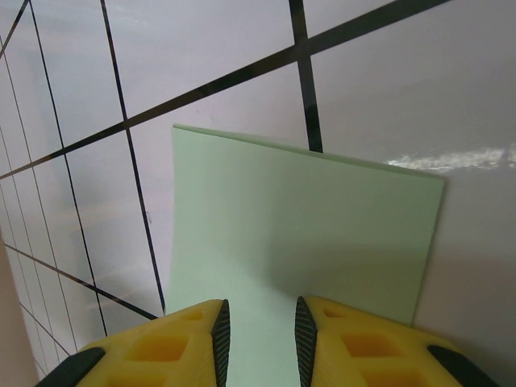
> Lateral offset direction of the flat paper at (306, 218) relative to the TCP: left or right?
My answer: right.
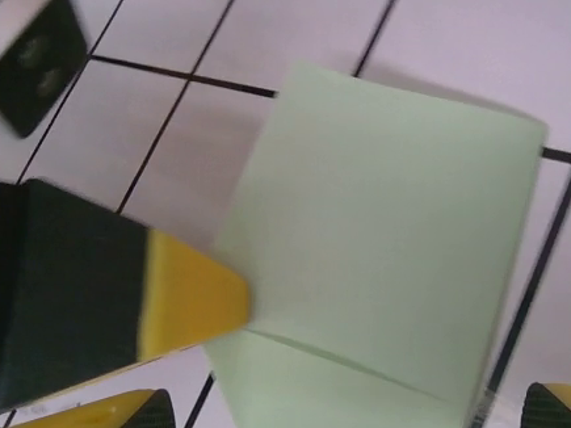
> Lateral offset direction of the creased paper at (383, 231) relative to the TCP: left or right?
My answer: right.
